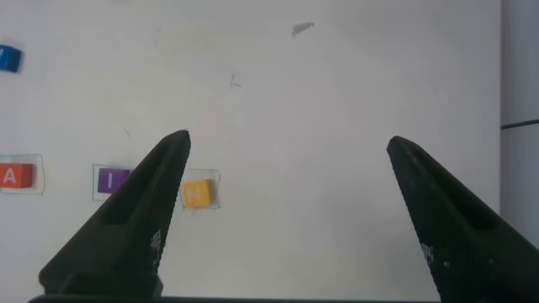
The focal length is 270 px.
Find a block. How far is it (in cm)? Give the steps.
Position in the image: (15, 172)
Edges: (16, 163), (16, 188)
Size in the image = 188 - 163 = 25 px
Real size ≈ 2.9 cm
Distance from the camera = focal length · real size / size in the image = 270 · 2.9 / 25 = 31.3 cm
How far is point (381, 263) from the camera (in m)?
0.323
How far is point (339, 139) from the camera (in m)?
0.329
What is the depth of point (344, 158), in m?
0.328
